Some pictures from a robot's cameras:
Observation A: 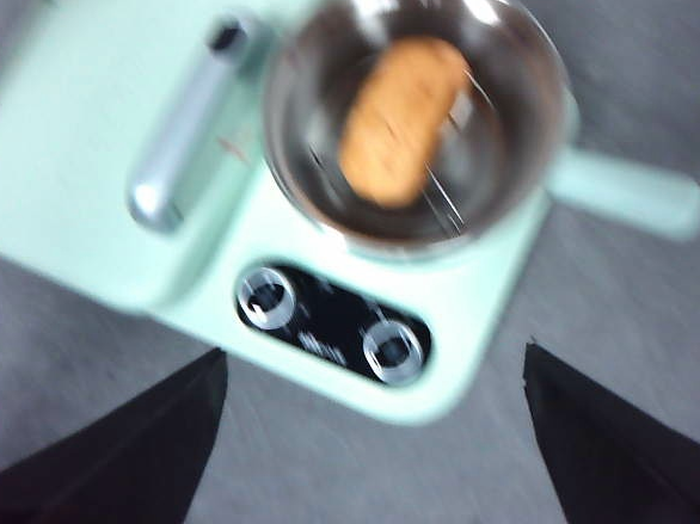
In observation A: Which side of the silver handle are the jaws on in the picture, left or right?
Right.
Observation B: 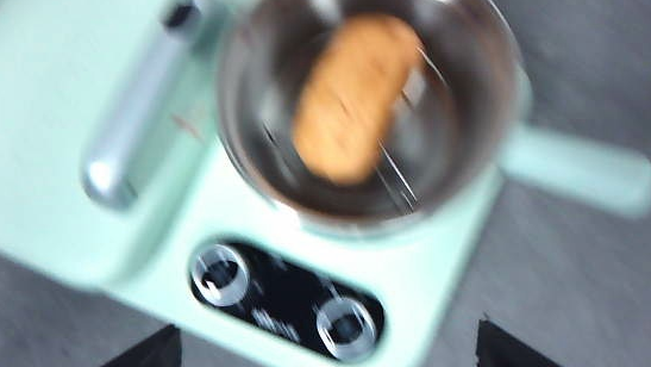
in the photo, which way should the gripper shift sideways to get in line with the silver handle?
Left.
